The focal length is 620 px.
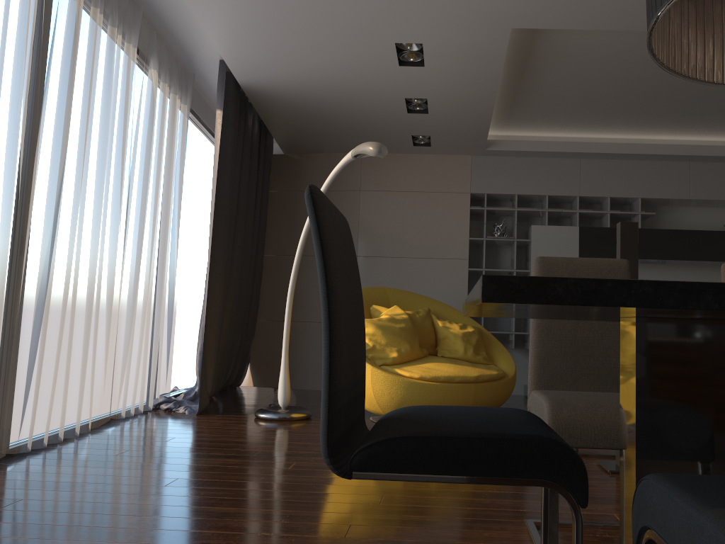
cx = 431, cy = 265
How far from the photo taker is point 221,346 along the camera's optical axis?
213 inches

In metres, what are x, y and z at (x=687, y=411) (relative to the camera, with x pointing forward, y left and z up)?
(1.31, -0.54, -0.31)

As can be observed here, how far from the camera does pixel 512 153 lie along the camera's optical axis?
6428 mm

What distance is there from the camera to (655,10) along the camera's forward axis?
1447 mm

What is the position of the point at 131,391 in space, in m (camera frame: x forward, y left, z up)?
(4.23, 2.04, -0.85)

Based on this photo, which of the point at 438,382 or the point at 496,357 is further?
the point at 496,357

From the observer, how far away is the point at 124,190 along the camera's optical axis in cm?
400

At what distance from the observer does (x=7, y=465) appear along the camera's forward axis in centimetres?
280

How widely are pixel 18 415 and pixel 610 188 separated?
543cm

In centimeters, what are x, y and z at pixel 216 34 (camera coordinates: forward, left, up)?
(398, 137, 148)

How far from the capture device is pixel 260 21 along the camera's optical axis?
379 cm

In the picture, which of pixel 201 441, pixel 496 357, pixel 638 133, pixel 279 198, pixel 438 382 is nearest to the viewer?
pixel 201 441

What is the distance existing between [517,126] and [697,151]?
1856 mm

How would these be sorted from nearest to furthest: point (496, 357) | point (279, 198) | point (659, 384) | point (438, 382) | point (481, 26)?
point (659, 384)
point (481, 26)
point (438, 382)
point (496, 357)
point (279, 198)

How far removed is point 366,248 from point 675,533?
5.81 m

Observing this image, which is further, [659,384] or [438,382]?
[438,382]

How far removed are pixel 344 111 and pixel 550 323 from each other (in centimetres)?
365

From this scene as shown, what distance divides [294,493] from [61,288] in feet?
5.74

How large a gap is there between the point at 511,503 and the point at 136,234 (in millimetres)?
3072

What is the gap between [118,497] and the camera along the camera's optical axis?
237 centimetres

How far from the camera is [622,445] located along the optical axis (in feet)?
4.58

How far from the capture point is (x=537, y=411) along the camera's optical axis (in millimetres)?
1949

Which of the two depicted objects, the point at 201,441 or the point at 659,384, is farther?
the point at 201,441
